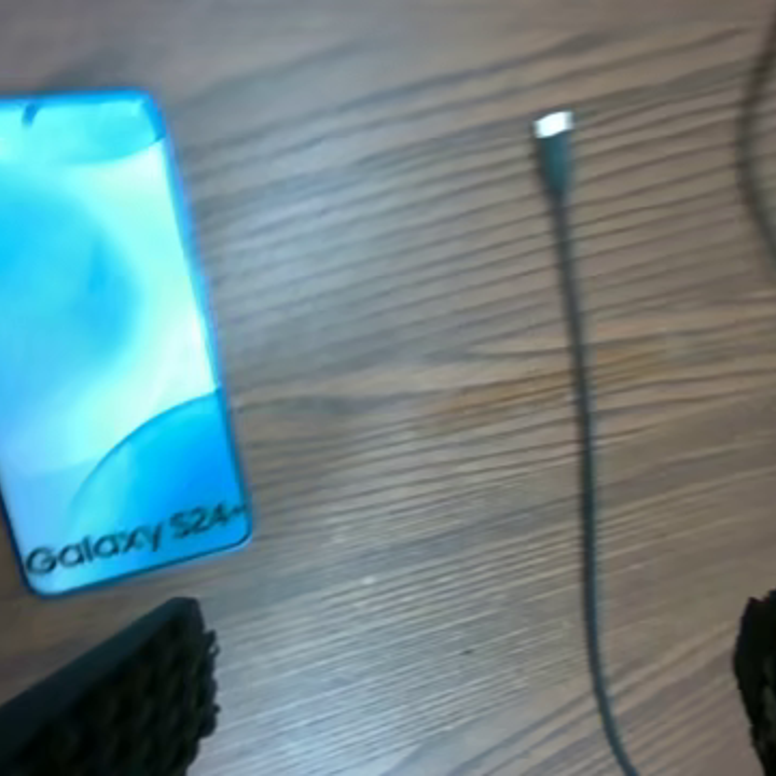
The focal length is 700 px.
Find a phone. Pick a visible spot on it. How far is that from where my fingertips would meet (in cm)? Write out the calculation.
Where the fingertips would meet: at (455, 637), depth ≈ 9.5 cm
Phone: at (39, 173), depth ≈ 21.4 cm
Forward = object depth - fingertip depth = 21.4 - 9.5 = 11.9 cm
Right of the fingertips ≈ -12.9 cm
Down from the fingertips ≈ -10.0 cm
Distance = sqrt(forward^2 + right^2 + down^2) = sqrt(11.9^2 + (-12.9)^2 + (-10.0)^2) = 20.2 cm
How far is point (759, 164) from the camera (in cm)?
32.7
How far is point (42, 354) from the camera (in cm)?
22.1
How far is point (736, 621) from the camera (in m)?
0.358
